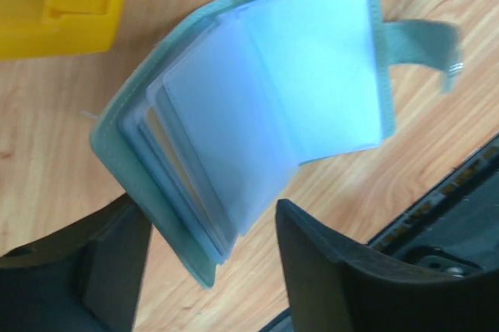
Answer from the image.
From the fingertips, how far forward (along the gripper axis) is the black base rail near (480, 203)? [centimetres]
4.6 centimetres.

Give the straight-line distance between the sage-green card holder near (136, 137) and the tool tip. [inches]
2.4 inches.

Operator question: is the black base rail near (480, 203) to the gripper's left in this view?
No.

